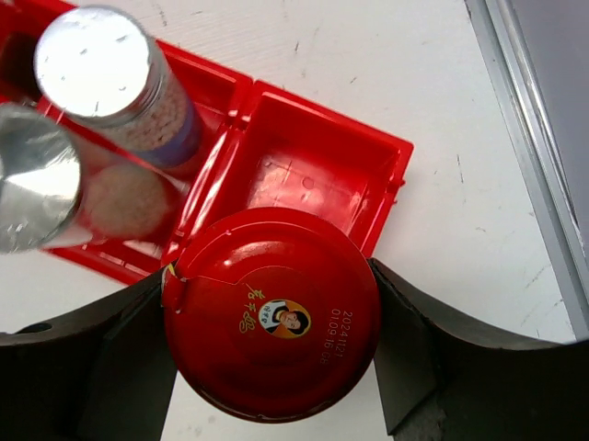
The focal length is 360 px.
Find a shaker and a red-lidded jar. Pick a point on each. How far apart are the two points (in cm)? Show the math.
Shaker: pixel (101, 69), depth ≈ 17.2 cm
Red-lidded jar: pixel (271, 302), depth ≈ 10.3 cm
Offset across the image ≈ 13.0 cm
Depth offset = 17.2 - 10.3 = 6.9 cm
Total distance = √(offset across the image² + depth offset²) = √(13.0² + 6.9²) = 14.7 cm
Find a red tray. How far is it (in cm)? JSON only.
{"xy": [277, 149], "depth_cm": 31.7}
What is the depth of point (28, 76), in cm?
27.0
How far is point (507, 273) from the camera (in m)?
0.32
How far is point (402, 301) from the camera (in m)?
0.10
